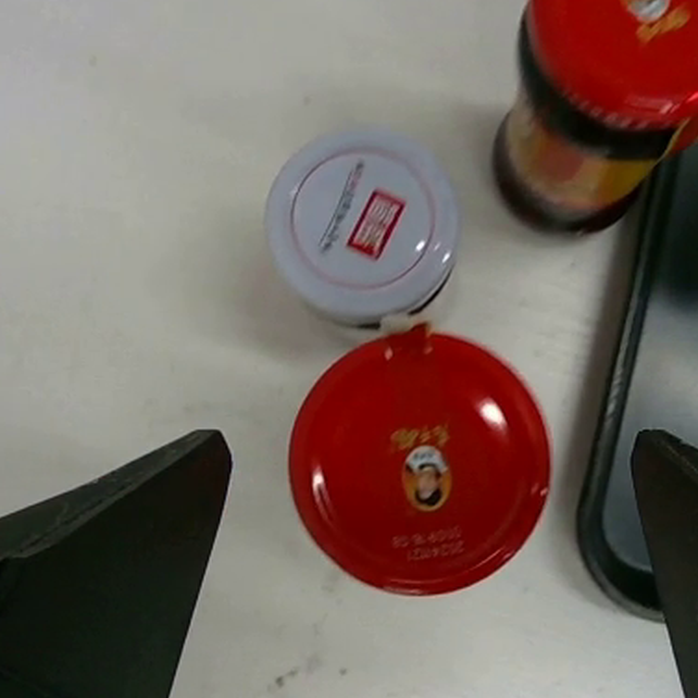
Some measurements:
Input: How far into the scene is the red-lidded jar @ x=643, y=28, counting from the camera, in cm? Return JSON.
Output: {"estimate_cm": 19.3}
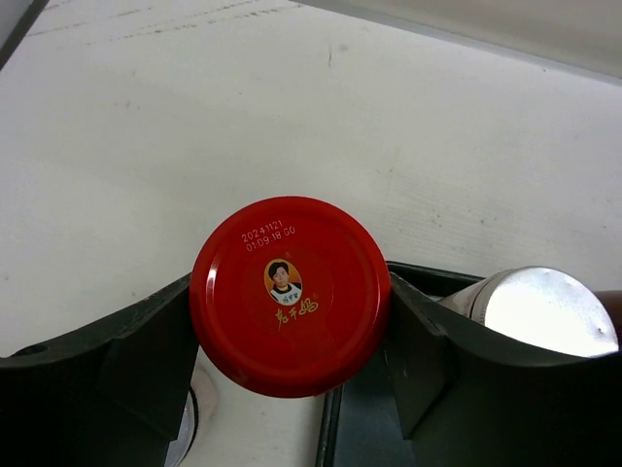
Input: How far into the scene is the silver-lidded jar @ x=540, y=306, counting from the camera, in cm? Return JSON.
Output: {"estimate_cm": 15.6}
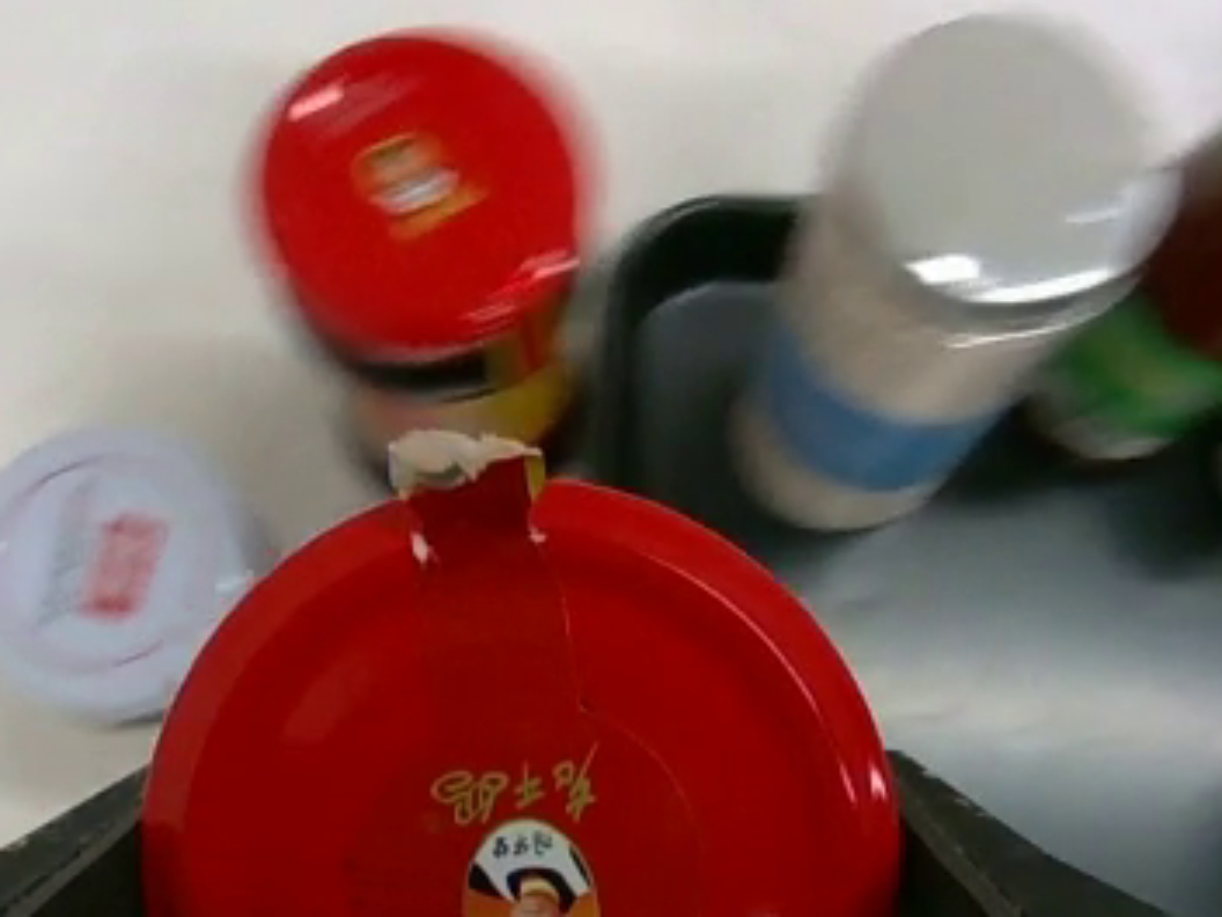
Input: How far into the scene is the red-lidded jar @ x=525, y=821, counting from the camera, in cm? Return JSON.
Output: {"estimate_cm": 11.6}
